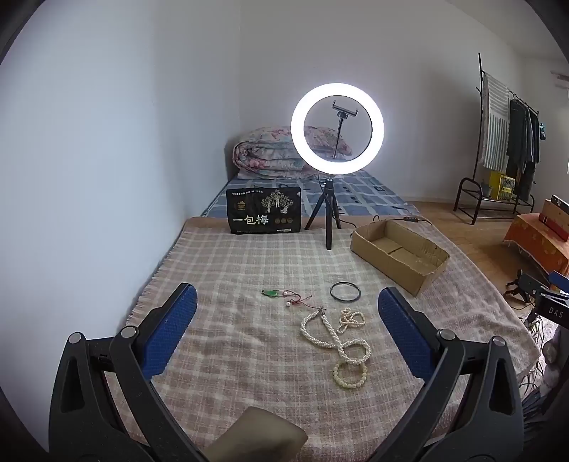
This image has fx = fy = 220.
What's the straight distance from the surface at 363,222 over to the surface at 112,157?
Straight-line distance, the surface at 363,222 to the surface at 112,157: 0.794m.
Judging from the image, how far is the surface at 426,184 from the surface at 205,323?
Straight-line distance, the surface at 426,184 to the surface at 205,323: 2.259m.
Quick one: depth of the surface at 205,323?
The distance from the camera to the surface at 205,323 comes out to 0.379m.
